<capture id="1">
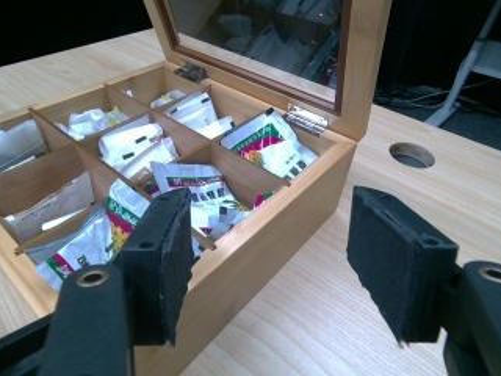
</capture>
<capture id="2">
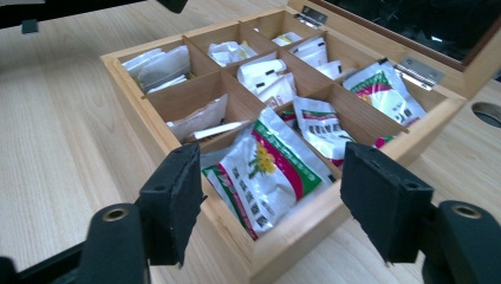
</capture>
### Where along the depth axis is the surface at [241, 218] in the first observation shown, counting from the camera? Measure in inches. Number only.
8.1

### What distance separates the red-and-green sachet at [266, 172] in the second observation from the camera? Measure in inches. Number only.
6.5

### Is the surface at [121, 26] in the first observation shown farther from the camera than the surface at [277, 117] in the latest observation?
yes

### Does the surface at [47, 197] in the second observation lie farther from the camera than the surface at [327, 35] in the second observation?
no

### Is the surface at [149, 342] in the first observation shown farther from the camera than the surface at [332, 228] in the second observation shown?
no

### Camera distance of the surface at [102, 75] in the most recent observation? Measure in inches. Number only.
13.3

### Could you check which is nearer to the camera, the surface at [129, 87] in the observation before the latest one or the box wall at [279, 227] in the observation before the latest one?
box wall at [279, 227] in the observation before the latest one

